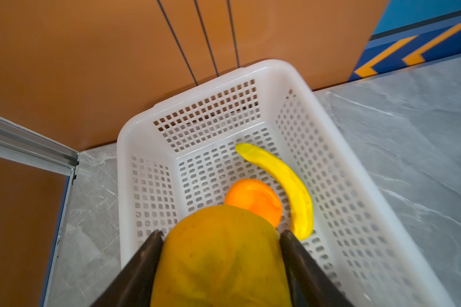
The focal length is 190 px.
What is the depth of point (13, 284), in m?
0.300
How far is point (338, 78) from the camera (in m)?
0.365
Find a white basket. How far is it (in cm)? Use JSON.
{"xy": [180, 167], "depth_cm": 34.2}
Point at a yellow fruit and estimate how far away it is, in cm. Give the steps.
Pixel: (220, 267)
Edge pixels: (160, 256), (281, 256)
Apparent size = 281 - 160 = 121 px
True size ≈ 5.3 cm
Distance from the camera = focal length × true size / apparent size = 190 × 5.3 / 121 = 8.3 cm
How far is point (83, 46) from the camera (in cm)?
23.3
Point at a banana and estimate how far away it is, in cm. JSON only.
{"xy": [250, 152], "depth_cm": 30.1}
